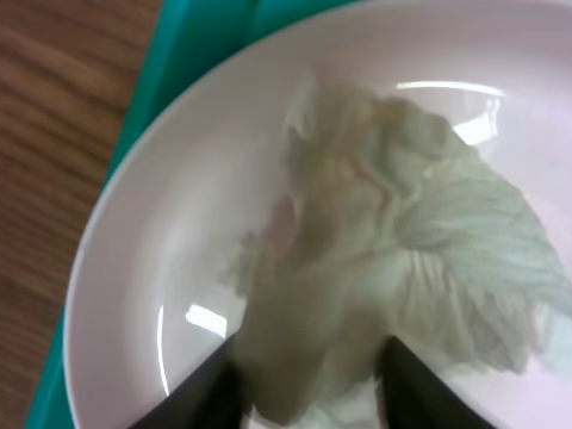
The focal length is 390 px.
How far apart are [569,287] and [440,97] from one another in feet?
0.210

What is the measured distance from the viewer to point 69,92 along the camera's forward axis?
0.374ft

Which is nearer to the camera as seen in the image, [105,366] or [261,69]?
[261,69]

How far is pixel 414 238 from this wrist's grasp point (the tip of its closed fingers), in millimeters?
38

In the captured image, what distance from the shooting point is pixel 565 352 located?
0.342ft

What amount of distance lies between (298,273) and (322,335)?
0.051ft

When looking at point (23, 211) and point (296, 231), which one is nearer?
point (296, 231)

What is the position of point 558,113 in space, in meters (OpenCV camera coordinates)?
(0.067, -0.025, 0.090)

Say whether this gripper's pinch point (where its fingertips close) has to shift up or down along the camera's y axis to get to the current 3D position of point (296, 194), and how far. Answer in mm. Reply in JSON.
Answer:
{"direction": "up", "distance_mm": 40}

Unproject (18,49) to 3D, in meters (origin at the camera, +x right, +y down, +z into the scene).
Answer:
(-0.075, -0.046, 0.113)

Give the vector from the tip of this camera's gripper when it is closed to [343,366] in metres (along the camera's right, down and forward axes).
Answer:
(0.006, -0.001, -0.011)

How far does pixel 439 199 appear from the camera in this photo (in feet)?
0.311

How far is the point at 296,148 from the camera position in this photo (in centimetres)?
9.8

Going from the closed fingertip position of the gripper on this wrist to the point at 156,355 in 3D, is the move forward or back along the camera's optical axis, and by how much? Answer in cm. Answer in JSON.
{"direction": "forward", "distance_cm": 2.0}

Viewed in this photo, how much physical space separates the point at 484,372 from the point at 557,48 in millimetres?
86

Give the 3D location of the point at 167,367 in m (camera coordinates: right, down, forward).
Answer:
(-0.035, 0.045, 0.116)

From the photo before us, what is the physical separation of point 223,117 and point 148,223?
3.5cm

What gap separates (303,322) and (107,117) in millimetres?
80

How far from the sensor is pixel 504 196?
96 mm

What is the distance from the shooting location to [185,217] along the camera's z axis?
0.102m

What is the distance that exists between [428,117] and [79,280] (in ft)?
0.317

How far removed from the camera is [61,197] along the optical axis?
121 millimetres

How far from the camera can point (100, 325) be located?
0.107m

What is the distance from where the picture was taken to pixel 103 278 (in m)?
0.104
